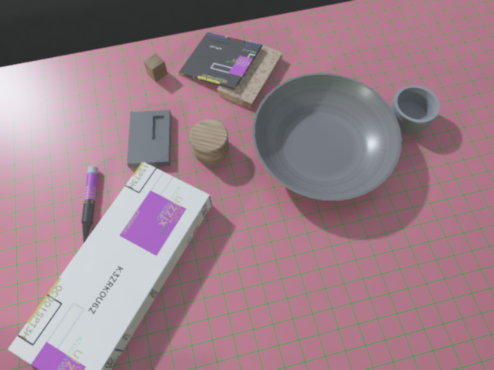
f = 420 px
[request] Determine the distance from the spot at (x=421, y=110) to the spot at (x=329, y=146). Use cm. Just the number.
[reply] 13.4
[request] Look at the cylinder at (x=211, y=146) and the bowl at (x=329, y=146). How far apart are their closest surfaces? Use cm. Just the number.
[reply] 2.9
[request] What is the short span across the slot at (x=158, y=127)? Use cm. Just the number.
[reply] 1.4
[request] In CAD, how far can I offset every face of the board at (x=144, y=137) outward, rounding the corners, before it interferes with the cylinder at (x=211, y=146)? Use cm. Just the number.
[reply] 2.8
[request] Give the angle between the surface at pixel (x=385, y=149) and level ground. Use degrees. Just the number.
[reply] 46
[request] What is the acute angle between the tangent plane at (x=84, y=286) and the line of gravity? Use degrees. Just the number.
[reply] 90
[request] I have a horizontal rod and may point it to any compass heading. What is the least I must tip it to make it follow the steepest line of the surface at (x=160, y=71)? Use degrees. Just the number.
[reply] 90
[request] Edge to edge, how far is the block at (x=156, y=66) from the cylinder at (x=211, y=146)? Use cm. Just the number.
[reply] 10.8
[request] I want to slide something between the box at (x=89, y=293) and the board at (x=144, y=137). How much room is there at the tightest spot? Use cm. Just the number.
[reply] 0.8
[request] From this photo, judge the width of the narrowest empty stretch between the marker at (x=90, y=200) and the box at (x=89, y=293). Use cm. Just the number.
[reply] 0.9
